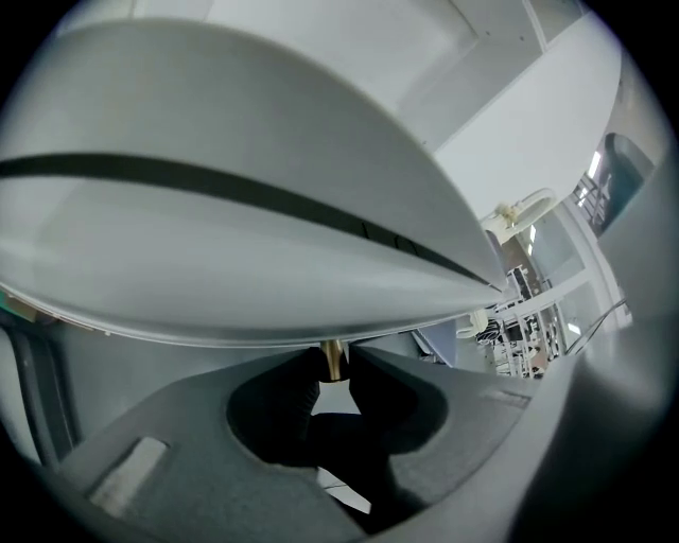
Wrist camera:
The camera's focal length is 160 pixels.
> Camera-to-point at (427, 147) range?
Depth: 0.353 metres.
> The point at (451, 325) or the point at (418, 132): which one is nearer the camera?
The point at (418, 132) is in front.
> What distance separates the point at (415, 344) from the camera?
Looks like 1.020 metres.
